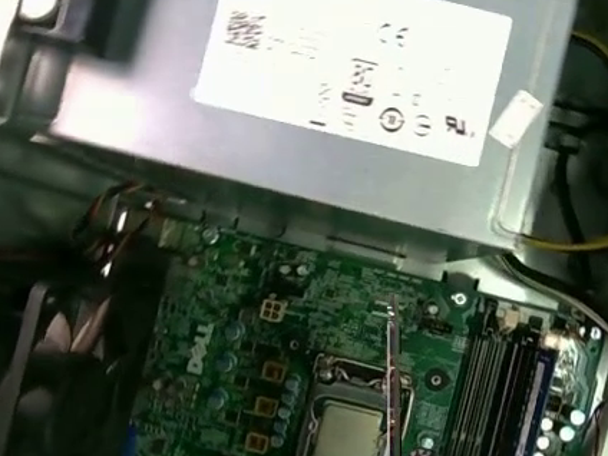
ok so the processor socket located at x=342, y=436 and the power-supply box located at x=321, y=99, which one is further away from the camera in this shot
The processor socket is the farther one.
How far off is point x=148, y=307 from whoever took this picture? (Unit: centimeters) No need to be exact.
Looks like 24 cm.
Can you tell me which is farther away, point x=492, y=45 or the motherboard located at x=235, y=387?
It would be the motherboard located at x=235, y=387.
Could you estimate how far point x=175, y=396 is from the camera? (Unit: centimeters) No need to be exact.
Around 29 cm.
